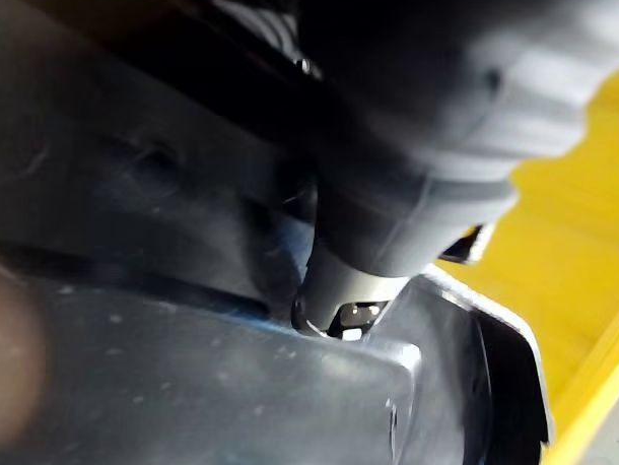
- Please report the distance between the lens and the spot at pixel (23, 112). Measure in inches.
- About 2.5 inches.
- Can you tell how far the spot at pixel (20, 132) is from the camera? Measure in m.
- About 0.065 meters.
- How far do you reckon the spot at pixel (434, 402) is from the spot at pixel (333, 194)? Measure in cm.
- About 12.1 centimeters.
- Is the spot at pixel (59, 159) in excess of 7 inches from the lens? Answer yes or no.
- No.
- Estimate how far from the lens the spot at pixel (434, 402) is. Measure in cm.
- About 13.9 centimeters.
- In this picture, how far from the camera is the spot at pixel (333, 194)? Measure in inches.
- About 2.9 inches.
